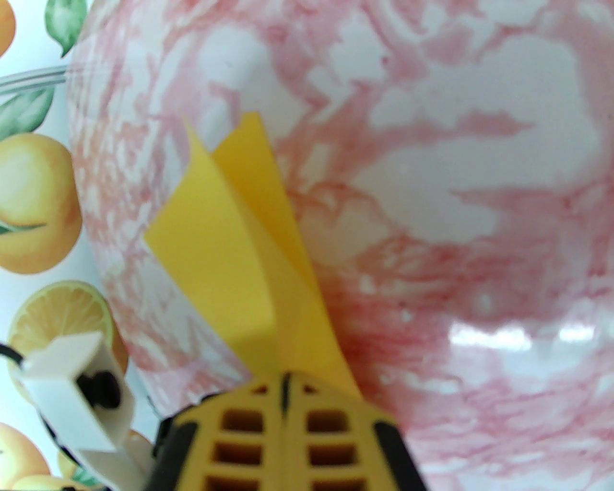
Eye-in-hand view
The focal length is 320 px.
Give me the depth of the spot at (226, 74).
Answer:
About 5.4 in.
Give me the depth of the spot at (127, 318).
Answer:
About 16.2 in.
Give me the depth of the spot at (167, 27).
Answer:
About 6.4 in.
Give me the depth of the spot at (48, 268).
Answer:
About 18.5 in.
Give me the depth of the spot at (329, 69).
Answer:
About 4.0 in.
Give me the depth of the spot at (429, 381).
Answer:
About 4.3 in.
